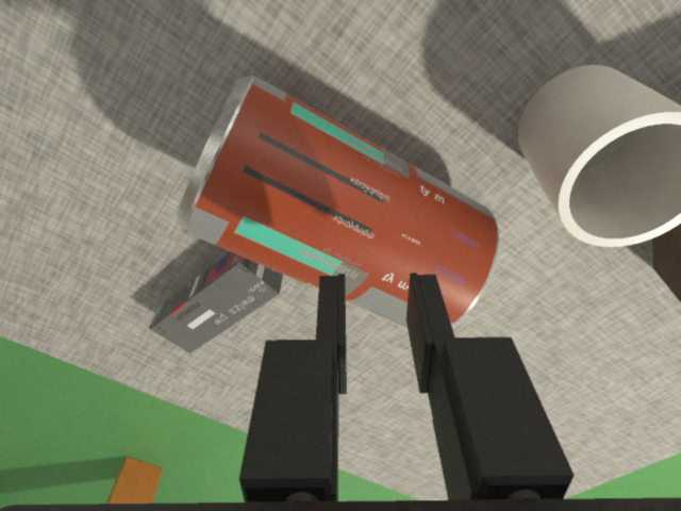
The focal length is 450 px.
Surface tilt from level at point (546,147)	88°
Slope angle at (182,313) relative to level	1°
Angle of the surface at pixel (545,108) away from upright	2°
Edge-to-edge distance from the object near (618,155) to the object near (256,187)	0.022 m
